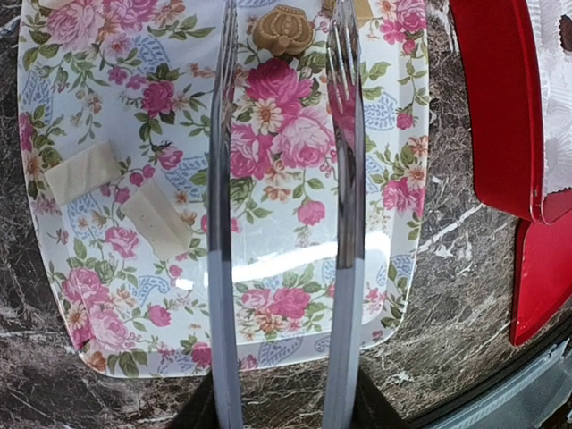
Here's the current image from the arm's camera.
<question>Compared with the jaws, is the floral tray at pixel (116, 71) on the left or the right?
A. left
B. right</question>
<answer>A</answer>
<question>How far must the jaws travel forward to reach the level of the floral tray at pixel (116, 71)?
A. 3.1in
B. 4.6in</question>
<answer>A</answer>
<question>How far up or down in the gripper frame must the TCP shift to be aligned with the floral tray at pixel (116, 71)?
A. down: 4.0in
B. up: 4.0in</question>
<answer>B</answer>
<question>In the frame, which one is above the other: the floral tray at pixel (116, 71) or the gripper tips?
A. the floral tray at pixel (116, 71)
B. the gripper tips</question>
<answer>A</answer>
